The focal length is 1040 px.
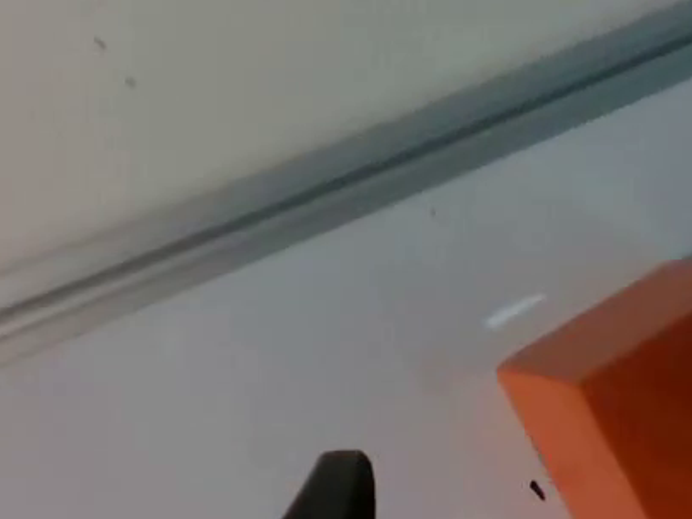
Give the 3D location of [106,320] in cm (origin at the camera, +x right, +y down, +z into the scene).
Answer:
(-4.8, 1.2, 21.7)

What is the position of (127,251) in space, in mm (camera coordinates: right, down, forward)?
(-44, -2, 219)

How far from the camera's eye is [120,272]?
0.218 m

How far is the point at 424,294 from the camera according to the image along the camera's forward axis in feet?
0.745

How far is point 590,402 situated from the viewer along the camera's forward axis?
0.176 m

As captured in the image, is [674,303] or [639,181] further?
[639,181]

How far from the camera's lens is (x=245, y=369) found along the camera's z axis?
0.221 meters

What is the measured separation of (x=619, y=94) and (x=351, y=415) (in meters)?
0.095

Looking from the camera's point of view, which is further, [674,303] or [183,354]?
[183,354]

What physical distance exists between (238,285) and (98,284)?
0.091ft

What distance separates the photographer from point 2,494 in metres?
0.213

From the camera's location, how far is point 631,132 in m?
0.236

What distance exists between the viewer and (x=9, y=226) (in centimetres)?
21.8

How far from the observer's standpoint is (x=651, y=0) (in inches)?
9.48

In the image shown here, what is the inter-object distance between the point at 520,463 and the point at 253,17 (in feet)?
0.372

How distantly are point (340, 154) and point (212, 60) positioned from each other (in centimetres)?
3.4

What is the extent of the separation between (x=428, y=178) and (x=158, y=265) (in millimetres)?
60

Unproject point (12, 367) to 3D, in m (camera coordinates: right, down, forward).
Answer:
(-0.065, 0.021, 0.214)

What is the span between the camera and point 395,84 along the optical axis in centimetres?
23.1

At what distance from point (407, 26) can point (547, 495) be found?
0.109m

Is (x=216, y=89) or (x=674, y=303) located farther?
(x=216, y=89)
